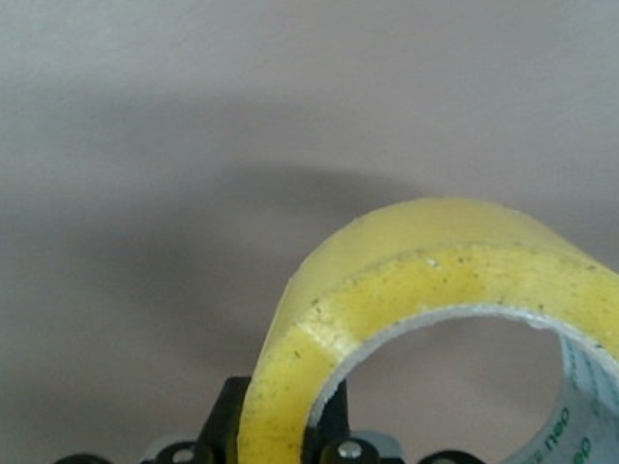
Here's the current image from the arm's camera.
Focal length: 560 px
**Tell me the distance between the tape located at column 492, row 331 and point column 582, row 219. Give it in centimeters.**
7.1

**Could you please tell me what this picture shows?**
It shows a roll of yellowish tape held by a black gripper in front of a plain greyish surface.

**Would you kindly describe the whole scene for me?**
A roll of yellow, slightly speckled tape sits at the lower right, partly cut off by the edge of the photo, with green printing visible on the inside of its pale core. Black gripper parts with metal screws can be seen along the bottom, apparently gripping the roll. The background is a plain, greyish-beige surface with soft shadows across it.

